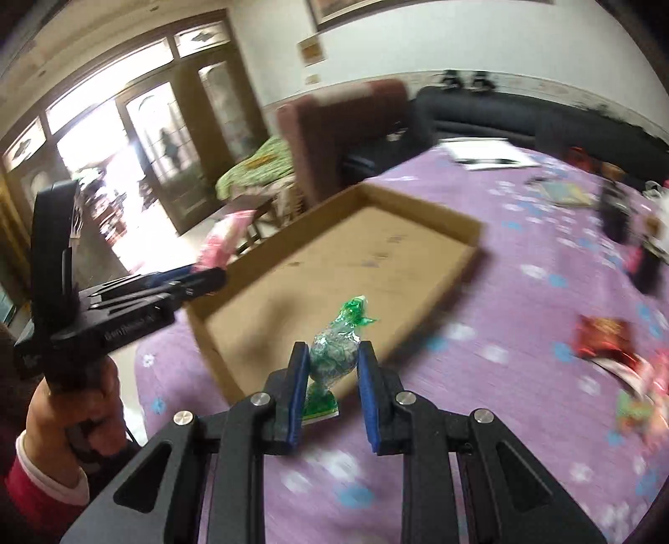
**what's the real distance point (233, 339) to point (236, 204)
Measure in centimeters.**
132.9 centimeters.

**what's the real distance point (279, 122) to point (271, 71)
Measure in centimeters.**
193.0 centimeters.

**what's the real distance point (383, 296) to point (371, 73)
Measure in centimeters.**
209.2 centimeters.

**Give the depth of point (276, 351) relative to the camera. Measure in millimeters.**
236 millimeters.

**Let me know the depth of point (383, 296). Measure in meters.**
0.253 meters.

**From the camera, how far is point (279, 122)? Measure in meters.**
1.168 meters.

